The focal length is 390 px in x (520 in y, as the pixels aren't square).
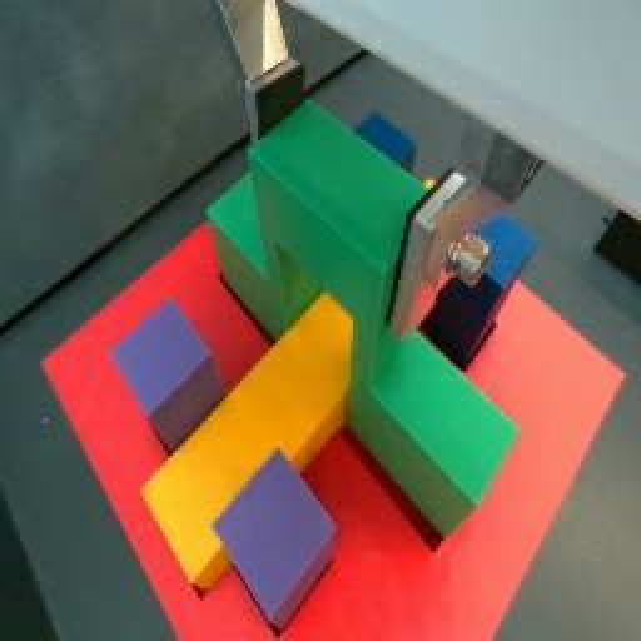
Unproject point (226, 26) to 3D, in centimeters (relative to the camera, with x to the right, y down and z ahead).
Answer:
(-2.8, -7.3, 12.8)

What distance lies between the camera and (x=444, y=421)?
156mm

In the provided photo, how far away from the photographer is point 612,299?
0.298 meters

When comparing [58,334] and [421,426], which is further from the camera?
[58,334]

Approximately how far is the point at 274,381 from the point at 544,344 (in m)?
0.155

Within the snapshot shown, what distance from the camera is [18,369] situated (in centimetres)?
27.7

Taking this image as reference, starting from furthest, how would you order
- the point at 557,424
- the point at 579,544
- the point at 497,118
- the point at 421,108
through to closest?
the point at 421,108 > the point at 579,544 > the point at 557,424 > the point at 497,118

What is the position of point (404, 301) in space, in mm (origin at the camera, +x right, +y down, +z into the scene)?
(29, -5, 124)

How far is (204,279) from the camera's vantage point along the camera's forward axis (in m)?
0.241

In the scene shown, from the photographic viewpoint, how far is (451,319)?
202 millimetres

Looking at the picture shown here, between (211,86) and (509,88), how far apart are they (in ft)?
1.099

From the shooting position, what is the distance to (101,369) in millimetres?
216

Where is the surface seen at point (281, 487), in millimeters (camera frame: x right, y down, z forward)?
(-11, 42, 135)

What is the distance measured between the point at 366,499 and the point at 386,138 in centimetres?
13.9

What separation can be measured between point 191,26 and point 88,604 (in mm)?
330

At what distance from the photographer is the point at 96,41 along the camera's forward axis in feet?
0.978

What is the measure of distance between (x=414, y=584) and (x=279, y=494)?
0.081 metres

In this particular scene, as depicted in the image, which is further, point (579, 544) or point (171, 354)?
point (579, 544)

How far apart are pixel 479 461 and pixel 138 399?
131mm

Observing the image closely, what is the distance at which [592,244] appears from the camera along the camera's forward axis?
321mm

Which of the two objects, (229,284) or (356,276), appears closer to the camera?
(356,276)

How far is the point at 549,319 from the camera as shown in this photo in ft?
0.747

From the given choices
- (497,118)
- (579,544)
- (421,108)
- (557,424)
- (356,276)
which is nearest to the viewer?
(497,118)
